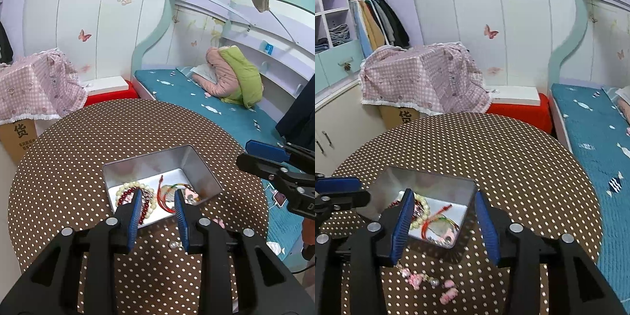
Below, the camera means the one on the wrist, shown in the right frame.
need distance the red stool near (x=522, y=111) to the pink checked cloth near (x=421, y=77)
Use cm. Roughly 77.5 centimeters.
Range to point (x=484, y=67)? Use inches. Roughly 56.7 inches from the viewpoint.
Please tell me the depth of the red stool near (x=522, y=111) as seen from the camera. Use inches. Depth: 50.2 inches.
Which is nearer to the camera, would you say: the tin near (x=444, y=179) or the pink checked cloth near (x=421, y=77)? The tin.
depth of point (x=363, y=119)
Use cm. The depth is 100.2 centimeters.
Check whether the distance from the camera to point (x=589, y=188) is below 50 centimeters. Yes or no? yes
